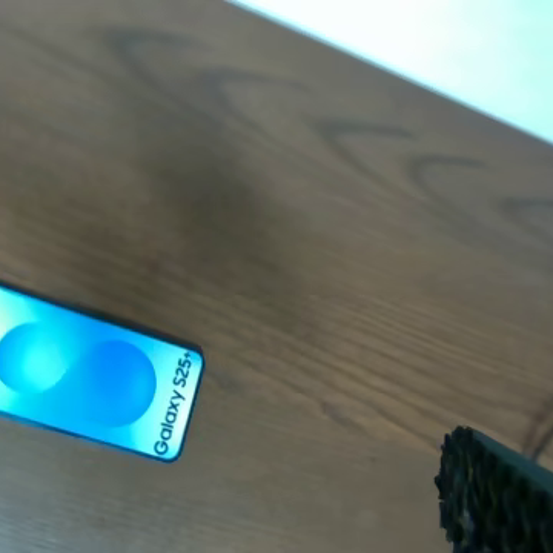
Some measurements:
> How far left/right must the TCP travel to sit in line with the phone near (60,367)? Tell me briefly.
Should be 9.1cm to the left.
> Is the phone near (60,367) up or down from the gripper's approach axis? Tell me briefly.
It's down in the gripper's frame.
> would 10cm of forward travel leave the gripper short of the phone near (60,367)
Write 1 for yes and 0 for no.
1
